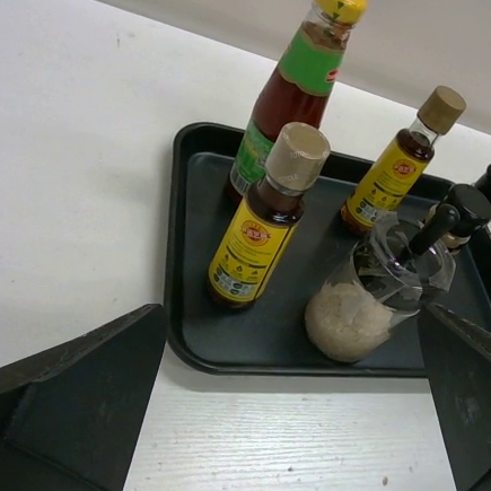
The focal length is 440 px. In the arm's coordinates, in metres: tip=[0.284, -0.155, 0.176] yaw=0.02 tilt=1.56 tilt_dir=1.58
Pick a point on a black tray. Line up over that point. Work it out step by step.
Black tray: at (261, 339)
Where the gripper would land: (186, 449)
Error right in the image ≈ 0.041 m
Error up in the image ≈ 0.083 m
Image right, in the arm's axes = (cos(yaw), sin(yaw)) = (cos(0.02), sin(0.02)) = (1.000, 0.020)
Image up, in the arm's axes = (-sin(yaw), cos(yaw)) = (-0.020, 1.000)
Move = error right × image right + error up × image up = 0.041 × (1.000, 0.020) + 0.083 × (-0.020, 1.000) = (0.039, 0.084) m
Goal = tip + move = (0.284, -0.155) + (0.039, 0.084) = (0.323, -0.071) m
Length of the move = √(0.039² + 0.084²) = 0.093 m
Already lined up (within 0.02 m)? 0.093 ≥ 0.02, so no
